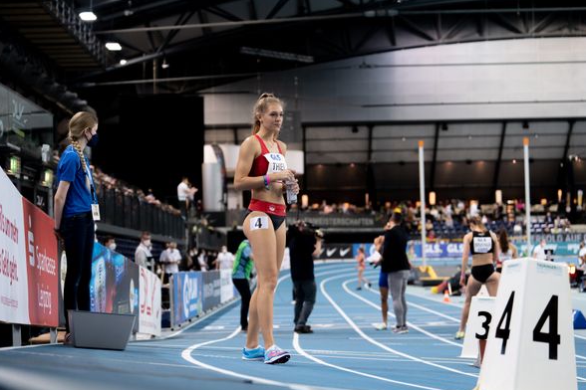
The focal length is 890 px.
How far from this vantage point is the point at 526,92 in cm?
5433

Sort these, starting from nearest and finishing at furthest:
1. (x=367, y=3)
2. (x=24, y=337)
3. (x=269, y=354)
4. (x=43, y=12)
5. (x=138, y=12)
(x=269, y=354)
(x=24, y=337)
(x=43, y=12)
(x=138, y=12)
(x=367, y=3)

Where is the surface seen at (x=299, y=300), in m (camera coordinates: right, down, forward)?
(0.11, 1.74, 14.56)

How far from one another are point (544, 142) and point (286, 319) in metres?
42.9

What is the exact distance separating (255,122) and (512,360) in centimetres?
258

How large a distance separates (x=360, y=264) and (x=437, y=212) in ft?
82.4

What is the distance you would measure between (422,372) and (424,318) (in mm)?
11074

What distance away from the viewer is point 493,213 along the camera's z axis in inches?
2276

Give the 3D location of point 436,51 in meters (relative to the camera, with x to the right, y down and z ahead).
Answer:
(8.68, -8.74, 53.83)

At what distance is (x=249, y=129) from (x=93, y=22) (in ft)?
83.0

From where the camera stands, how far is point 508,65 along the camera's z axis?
5386cm

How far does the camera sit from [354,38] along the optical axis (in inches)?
2044

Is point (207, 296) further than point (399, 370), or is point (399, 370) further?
point (207, 296)

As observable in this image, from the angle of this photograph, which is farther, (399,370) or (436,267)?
(436,267)

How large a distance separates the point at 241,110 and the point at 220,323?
121 feet

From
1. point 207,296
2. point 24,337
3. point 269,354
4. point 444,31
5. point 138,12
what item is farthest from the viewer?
point 444,31

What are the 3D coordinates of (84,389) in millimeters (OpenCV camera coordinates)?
(-648, 605, 2749)

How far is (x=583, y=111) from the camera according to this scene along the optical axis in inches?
2151

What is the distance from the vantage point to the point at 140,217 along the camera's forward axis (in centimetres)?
2797

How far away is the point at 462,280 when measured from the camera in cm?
1151

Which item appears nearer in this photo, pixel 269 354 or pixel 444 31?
pixel 269 354

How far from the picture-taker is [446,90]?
54.4 meters

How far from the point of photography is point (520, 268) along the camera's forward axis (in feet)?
15.3
